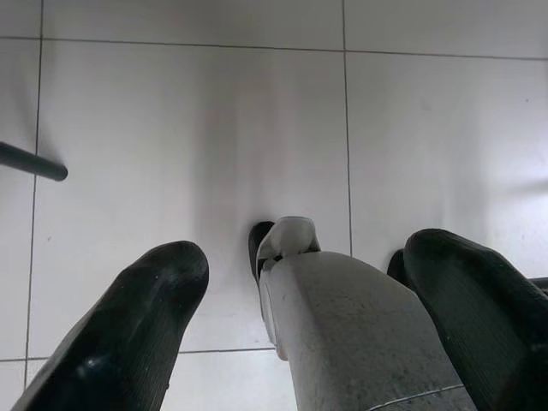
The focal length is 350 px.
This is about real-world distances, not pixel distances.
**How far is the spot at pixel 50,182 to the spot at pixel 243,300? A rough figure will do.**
About 0.40 m, straight-line.

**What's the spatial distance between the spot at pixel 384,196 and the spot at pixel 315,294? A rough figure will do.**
0.52 m

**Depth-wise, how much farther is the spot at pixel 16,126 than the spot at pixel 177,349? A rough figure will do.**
Roughly 0.52 m.

